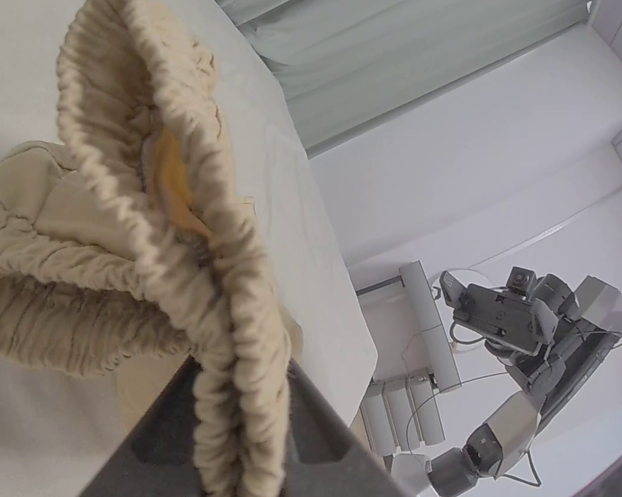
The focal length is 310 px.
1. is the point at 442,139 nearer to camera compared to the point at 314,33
No.
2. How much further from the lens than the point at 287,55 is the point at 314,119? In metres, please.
0.58 m.
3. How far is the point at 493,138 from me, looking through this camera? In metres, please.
2.06 m.
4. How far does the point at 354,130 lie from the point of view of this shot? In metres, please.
2.18 m.
